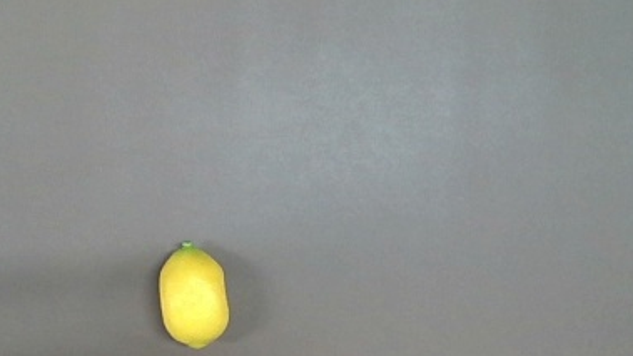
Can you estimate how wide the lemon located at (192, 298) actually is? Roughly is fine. ~6 cm.
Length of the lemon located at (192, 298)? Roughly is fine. ~9 cm.
